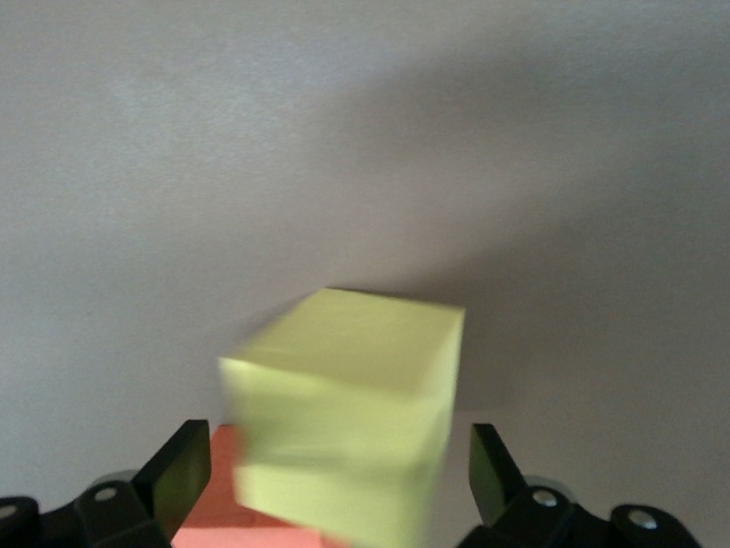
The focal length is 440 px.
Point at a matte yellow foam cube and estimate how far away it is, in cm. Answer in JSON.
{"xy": [340, 391], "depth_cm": 12.3}
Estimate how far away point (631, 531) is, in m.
0.092
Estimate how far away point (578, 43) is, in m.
0.148
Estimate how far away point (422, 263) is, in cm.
18.0
